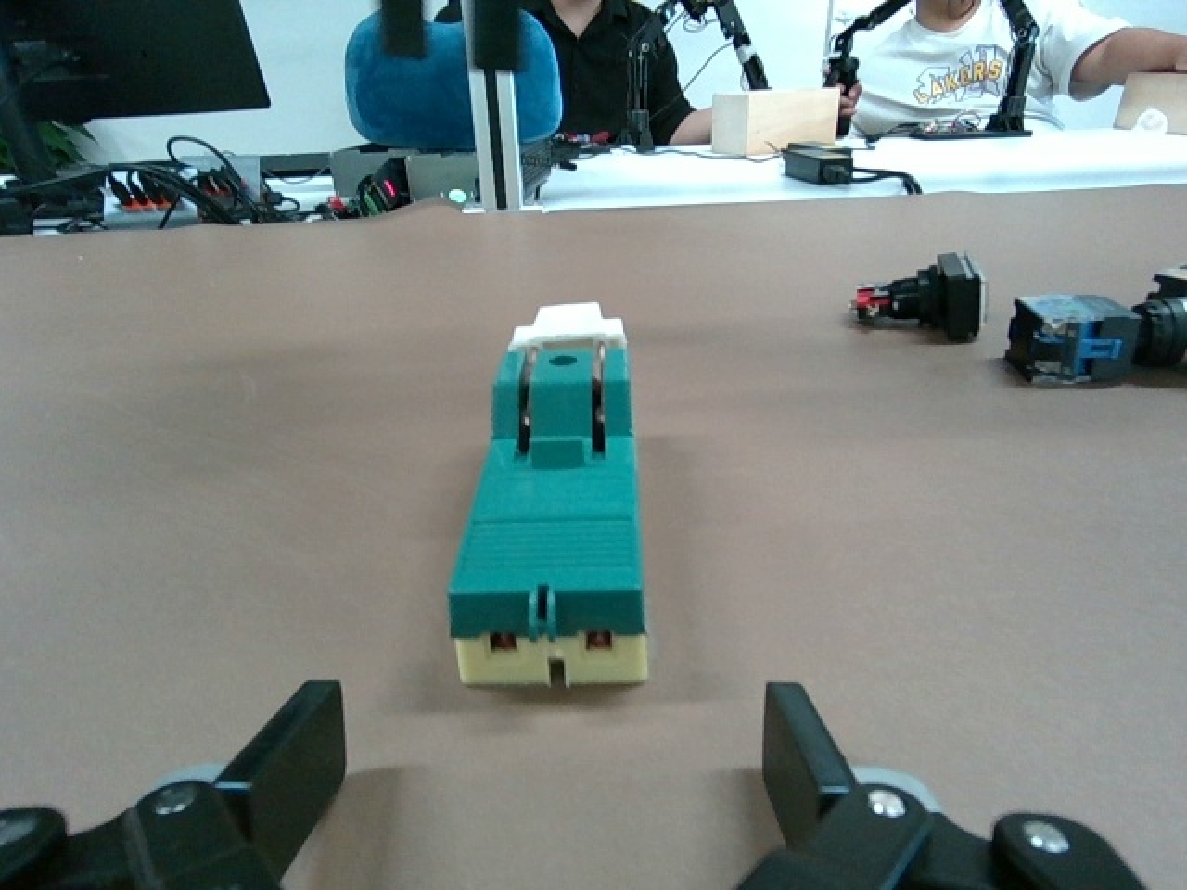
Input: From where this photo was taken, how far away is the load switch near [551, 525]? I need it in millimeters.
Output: Approximately 174mm.
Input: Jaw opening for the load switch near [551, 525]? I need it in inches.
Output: Something like 1.7in.
